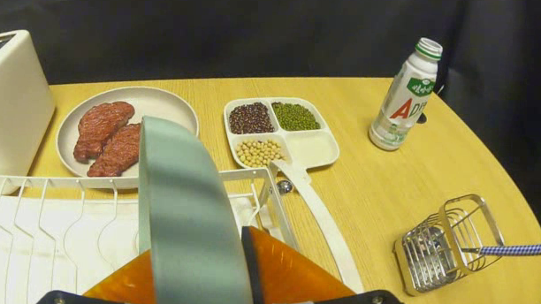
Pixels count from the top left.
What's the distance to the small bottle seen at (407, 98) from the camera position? Around 14.0 inches.
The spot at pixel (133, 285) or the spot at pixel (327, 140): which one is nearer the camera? Looks like the spot at pixel (133, 285).
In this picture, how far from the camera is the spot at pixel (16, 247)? It's about 7.6 inches away.
